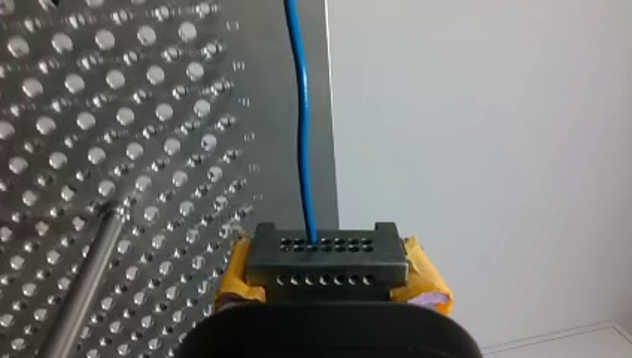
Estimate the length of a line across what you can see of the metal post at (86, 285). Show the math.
Actual size ≈ 1.0 cm
Endpoints: (74, 280), (96, 289)
Apparent size = √((96 − 74)² + (289 − 280)²) = 24 px
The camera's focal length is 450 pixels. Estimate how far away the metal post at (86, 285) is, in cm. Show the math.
Distance from the camera = focal length × actual size / apparent size = 450 × 1.0 / 24 = 18.8 cm
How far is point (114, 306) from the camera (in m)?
0.29
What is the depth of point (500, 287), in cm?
127.2
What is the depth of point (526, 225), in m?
1.19
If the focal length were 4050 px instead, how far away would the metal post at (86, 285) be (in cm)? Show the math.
Distance from the camera = focal length × actual size / apparent size = 4050 × 1.0 / 24 = 168.8 cm
